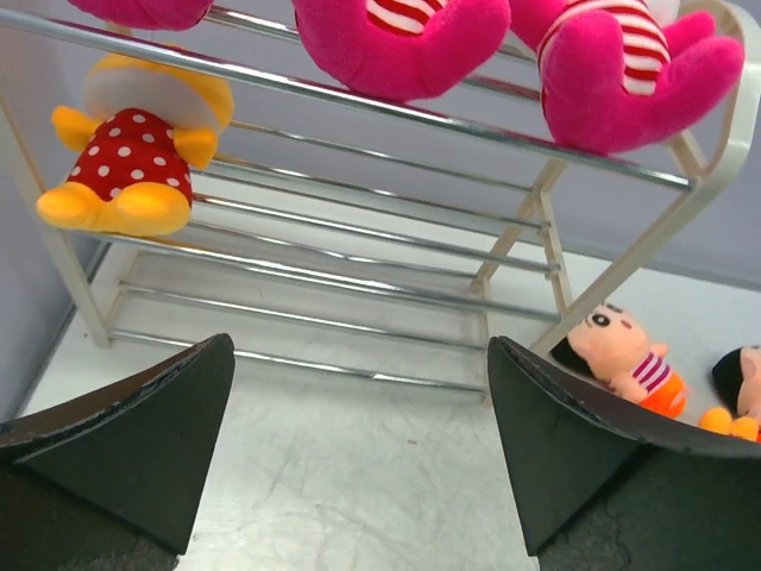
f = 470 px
Q: How far forward is the red dotted dress, measured from the fingertips along where the gripper points? A rough figure will do.
A: 207 millimetres.
Q: How much does the wrist need to advance for the fingertips to be even with the pink stuffed toy located at <395, 50>? A rough figure will do.
A: 159 millimetres.
Q: Exercise: find the lateral displacement from the fingertips to the pink stuffed toy located at <395, 50>. A rough figure will do.
A: 11 millimetres to the right.
Q: am i left of the red dotted dress
A: Nope.
